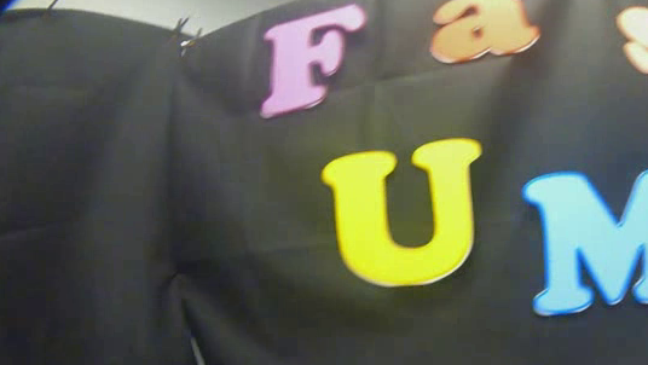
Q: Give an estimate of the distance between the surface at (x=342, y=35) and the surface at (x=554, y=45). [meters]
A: Estimated: 0.522 m.
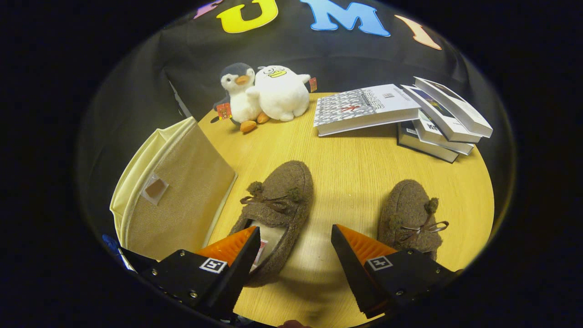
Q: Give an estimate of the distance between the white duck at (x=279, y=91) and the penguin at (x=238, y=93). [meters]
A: Estimated: 0.117 m.
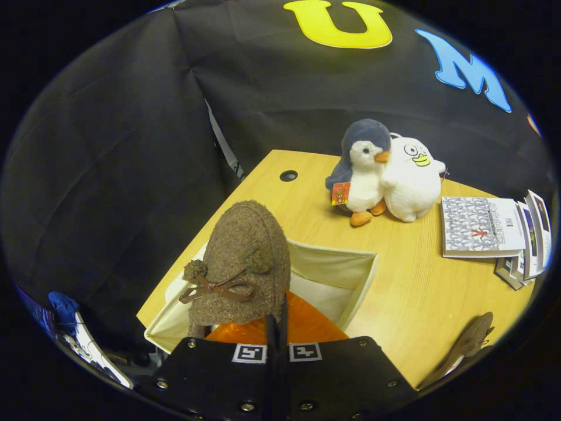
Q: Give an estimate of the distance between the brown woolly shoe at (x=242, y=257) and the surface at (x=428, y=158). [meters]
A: Estimated: 0.406 m.
